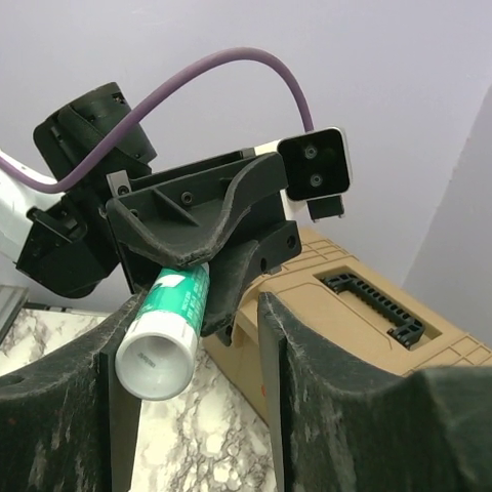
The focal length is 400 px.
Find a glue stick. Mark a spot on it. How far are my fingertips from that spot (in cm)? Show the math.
Where the fingertips would meet: at (204, 301), depth ≈ 14.9 cm
Glue stick: at (154, 359), depth ≈ 10.0 cm
Forward = object depth - fingertip depth = 10.0 - 14.9 = -4.9 cm
Right of the fingertips ≈ -1.1 cm
Down from the fingertips ≈ 0.8 cm
Total distance = √(forward² + right² + down²) = √((-4.9)² + (-1.1)² + 0.8²) = 5.1 cm
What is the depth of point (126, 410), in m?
0.110
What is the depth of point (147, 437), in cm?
56.3
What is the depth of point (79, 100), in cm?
26.1
